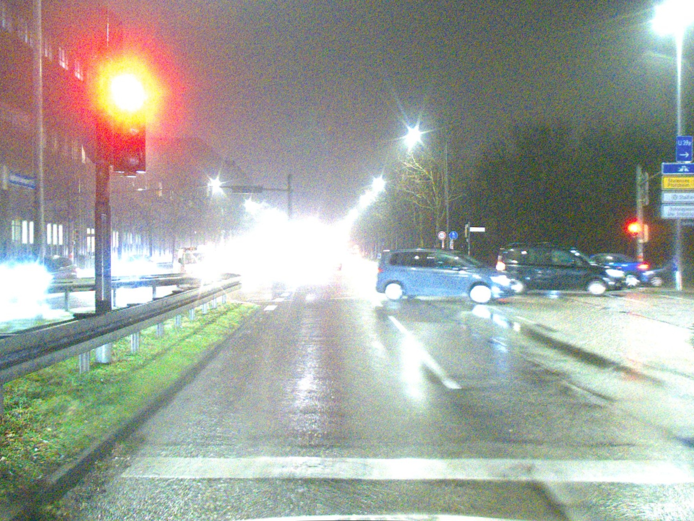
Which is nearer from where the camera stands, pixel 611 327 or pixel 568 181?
pixel 611 327

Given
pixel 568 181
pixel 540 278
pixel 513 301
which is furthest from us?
pixel 568 181

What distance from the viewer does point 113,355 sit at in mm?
8654

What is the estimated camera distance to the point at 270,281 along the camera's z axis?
42028mm

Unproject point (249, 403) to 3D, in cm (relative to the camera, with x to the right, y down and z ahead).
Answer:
(-105, 145, 750)

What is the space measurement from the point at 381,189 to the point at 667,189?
42.4 m

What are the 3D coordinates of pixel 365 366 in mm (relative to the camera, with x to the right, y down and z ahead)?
(251, 1410, 9800)

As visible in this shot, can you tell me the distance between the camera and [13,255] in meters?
52.5

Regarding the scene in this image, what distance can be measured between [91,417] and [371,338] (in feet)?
25.9

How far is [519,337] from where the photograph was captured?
525 inches

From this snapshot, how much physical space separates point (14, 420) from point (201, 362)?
3834 millimetres

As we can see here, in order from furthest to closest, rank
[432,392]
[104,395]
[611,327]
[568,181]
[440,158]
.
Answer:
1. [440,158]
2. [568,181]
3. [611,327]
4. [432,392]
5. [104,395]

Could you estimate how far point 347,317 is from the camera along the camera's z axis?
16855 mm

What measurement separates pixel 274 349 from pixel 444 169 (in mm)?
46712

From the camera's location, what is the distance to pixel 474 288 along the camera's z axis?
2106 centimetres

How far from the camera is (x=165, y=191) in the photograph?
148 ft

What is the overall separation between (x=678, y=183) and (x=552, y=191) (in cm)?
3829

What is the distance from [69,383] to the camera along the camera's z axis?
7.02 meters

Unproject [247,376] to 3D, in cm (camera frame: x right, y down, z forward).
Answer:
(-129, 142, 903)

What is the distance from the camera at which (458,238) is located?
2077 inches

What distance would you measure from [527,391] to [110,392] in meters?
4.64

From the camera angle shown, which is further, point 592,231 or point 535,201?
point 535,201

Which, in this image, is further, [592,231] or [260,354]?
[592,231]
